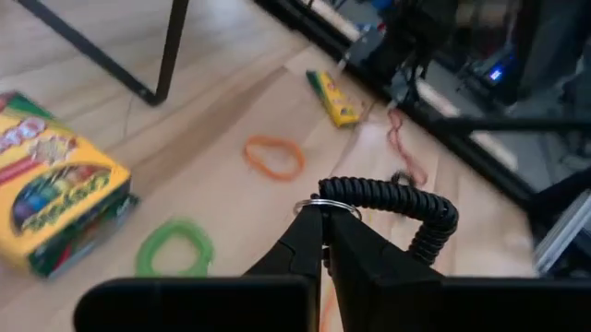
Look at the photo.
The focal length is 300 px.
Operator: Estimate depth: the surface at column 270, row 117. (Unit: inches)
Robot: 13.6 inches
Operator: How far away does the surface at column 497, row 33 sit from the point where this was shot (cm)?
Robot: 19.1 centimeters
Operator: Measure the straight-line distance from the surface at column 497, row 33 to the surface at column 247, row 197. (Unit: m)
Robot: 0.222 meters
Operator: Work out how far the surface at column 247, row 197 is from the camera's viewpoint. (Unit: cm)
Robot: 26.9 centimeters
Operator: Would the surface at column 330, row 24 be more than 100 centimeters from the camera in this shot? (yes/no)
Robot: No
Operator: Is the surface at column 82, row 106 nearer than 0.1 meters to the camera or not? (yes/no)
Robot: No
